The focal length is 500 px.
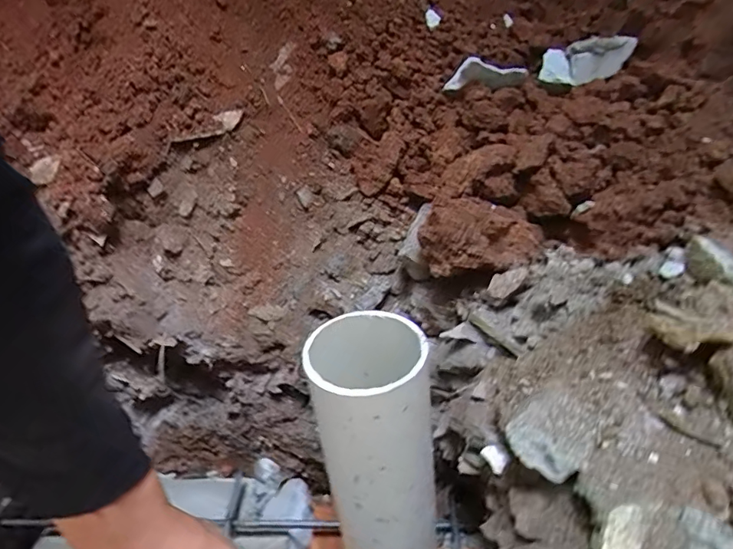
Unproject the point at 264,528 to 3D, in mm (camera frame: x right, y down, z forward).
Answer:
(-119, 294, 579)

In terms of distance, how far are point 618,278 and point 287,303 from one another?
389 mm

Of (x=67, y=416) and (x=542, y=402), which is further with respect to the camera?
(x=542, y=402)

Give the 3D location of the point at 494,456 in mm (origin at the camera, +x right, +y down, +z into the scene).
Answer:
(117, 167, 459)

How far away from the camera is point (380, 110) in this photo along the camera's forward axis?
2.271 ft

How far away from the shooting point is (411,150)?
26.24 inches

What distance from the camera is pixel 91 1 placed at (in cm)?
74.5

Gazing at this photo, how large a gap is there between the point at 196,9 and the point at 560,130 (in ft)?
1.80

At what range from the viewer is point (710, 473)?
33.0 centimetres

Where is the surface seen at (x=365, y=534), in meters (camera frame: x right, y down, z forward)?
(-0.001, 0.209, 0.402)

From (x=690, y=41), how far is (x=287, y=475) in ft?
2.55

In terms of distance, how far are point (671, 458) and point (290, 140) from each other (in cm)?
59.4

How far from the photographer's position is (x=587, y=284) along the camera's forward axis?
1.510 ft

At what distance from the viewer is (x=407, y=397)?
1.081 ft

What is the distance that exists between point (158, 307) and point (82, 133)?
0.864 ft

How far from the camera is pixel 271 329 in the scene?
64.7cm

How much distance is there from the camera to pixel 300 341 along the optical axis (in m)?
0.64

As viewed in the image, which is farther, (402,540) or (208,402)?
(208,402)

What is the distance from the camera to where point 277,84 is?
29.26 inches

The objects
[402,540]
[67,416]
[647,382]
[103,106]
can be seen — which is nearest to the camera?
[67,416]

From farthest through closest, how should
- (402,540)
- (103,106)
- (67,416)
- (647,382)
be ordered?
(103,106)
(402,540)
(647,382)
(67,416)

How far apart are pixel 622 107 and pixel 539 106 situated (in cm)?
10.3
